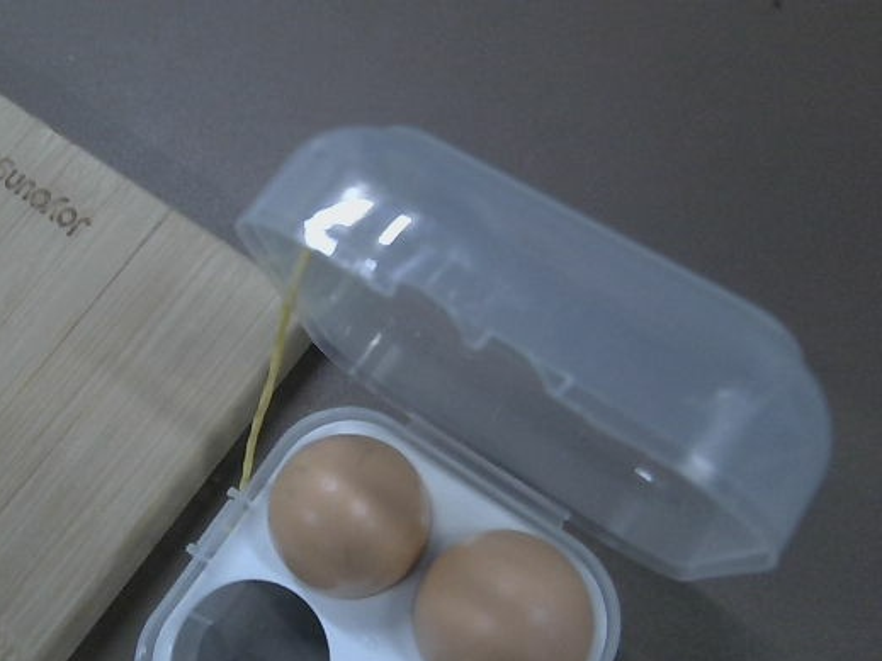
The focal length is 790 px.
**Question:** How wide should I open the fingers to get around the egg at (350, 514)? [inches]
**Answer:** 1.6

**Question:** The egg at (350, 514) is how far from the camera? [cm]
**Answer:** 19.2

